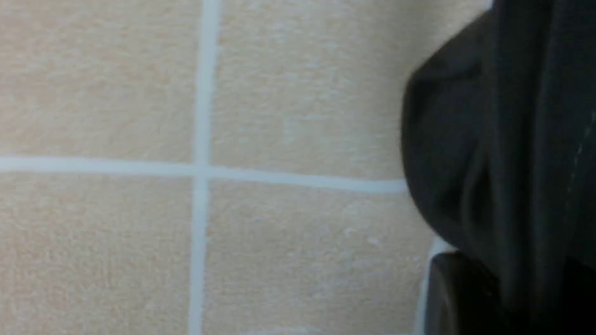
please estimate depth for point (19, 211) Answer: 10.3 centimetres
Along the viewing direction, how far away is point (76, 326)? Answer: 11.4 centimetres
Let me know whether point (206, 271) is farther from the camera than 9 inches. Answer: no
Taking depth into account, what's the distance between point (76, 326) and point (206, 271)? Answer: 3.0 centimetres
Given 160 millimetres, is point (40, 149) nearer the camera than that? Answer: yes
